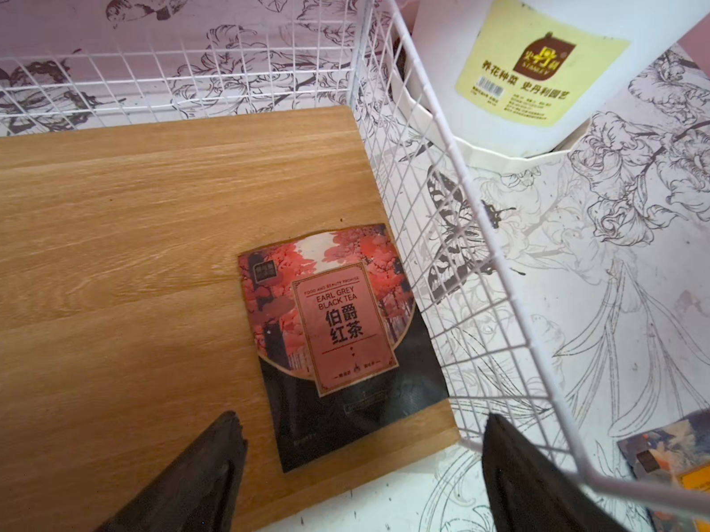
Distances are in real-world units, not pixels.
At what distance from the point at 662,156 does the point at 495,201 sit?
0.17m

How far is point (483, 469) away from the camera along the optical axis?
93mm

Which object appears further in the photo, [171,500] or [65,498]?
[65,498]

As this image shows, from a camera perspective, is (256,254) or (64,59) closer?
(256,254)

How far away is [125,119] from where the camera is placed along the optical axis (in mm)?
175

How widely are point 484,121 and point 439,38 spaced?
47 mm

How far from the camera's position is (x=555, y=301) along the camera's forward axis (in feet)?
0.58

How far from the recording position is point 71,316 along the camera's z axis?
12.7 cm

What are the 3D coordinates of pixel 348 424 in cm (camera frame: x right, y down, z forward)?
(-0.3, 6.2, 12.5)

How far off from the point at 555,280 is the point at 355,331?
135mm

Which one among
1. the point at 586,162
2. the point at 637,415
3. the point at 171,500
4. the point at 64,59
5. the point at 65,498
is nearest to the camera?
the point at 171,500

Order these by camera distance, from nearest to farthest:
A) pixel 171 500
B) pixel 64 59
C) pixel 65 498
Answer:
pixel 171 500, pixel 65 498, pixel 64 59

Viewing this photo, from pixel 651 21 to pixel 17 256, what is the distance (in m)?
0.28

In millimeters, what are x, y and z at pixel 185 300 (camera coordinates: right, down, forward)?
(-75, 14, 134)

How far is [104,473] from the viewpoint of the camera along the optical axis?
110 millimetres

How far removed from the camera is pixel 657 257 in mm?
202

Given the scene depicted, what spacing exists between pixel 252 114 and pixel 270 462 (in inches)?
6.70

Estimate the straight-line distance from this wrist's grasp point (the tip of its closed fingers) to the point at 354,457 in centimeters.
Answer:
4.0

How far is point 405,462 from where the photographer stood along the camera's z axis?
12.8 cm

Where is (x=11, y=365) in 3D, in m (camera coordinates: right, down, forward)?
(-0.129, 0.035, 0.117)

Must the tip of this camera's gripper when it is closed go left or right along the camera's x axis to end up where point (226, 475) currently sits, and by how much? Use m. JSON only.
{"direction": "left", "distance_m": 0.039}

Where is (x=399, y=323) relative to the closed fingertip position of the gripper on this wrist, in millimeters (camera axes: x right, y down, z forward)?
(18, -23, 47)

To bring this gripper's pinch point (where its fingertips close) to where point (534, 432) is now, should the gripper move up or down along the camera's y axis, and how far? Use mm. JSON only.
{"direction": "down", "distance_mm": 31}

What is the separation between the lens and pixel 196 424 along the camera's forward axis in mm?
119

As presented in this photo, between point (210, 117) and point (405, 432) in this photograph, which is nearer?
point (405, 432)

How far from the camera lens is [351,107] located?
202 millimetres

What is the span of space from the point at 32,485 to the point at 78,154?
13.7cm
